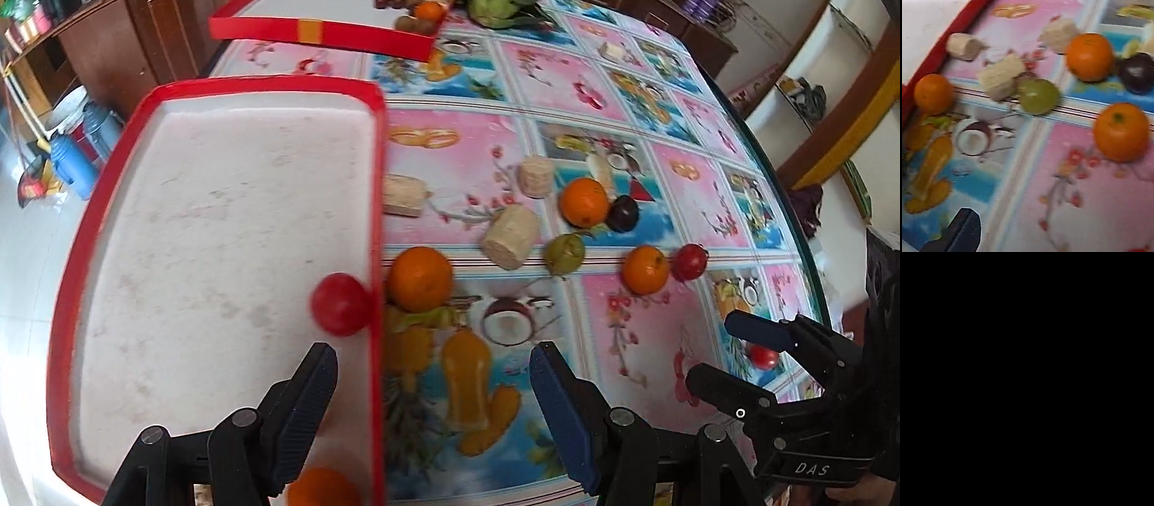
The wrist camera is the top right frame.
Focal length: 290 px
> How about the green fruit near (1038, 95), does it exceed 6.2 cm across?
No
> distance camera the green fruit near (1038, 95)
19.2 cm
